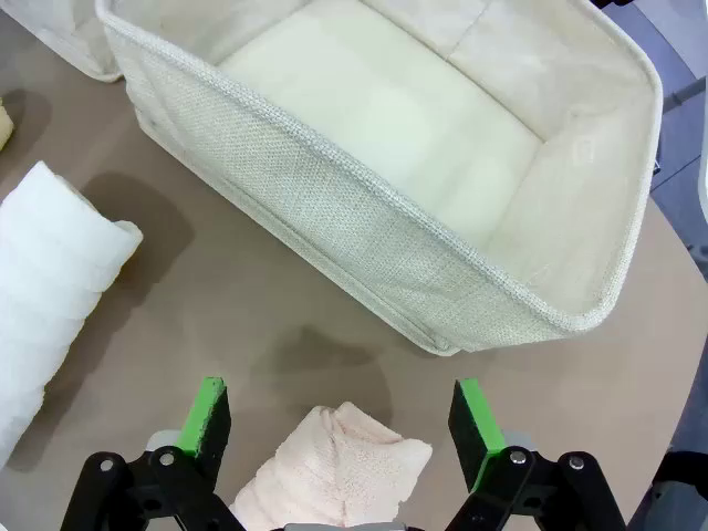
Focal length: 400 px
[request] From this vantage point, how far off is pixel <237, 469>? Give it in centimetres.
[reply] 22.4 centimetres.
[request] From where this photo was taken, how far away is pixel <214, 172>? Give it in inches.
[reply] 8.5 inches.
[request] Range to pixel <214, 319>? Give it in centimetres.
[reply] 23.4 centimetres.
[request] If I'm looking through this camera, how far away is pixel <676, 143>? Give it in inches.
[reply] 54.0 inches.
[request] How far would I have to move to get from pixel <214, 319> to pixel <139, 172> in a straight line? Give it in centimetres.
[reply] 11.1 centimetres.
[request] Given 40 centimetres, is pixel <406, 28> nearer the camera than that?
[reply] Yes.
